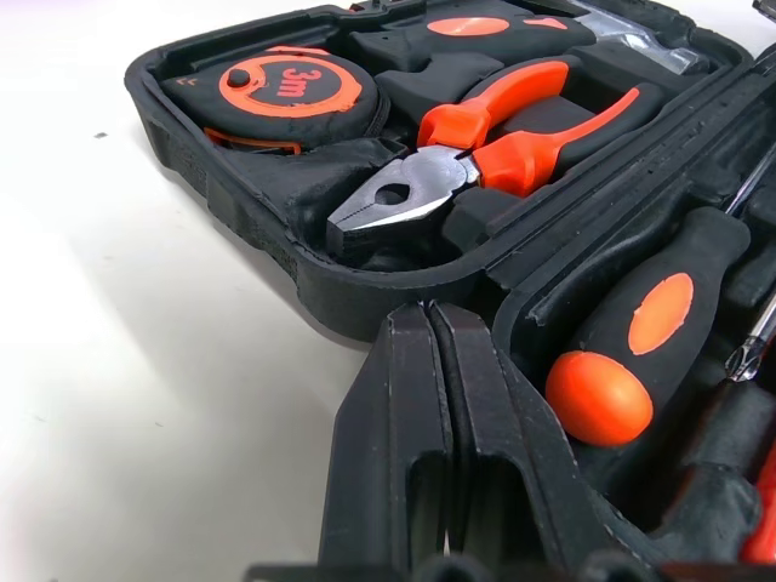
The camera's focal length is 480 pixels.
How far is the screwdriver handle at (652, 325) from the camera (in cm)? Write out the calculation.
True size ≈ 2.3 cm
Opposite edges: (608, 295), (696, 356)
Size in pixels = √((696 - 608)² + (356 - 295)²) = 107 px
Distance from the camera = focal length × true size / size in pixels = 480 × 2.3 / 107 = 10.3 cm
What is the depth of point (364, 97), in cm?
14.9
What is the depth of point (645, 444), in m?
0.10
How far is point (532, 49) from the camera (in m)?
0.18
